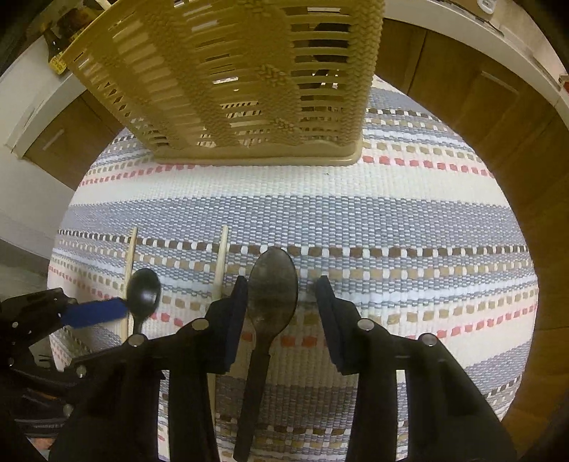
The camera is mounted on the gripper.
Question: Camera distance of the spot at column 170, row 184?
Answer: From the viewpoint of this photo, the spot at column 170, row 184 is 170 mm away.

Question: How far is the spot at column 170, row 184 from the spot at column 341, row 68?
Answer: The distance of the spot at column 170, row 184 from the spot at column 341, row 68 is about 159 mm.

Question: Find the real distance, not the image one, between the spot at column 190, row 80 and the spot at column 362, row 299.
Answer: The real-world distance between the spot at column 190, row 80 and the spot at column 362, row 299 is approximately 159 mm.

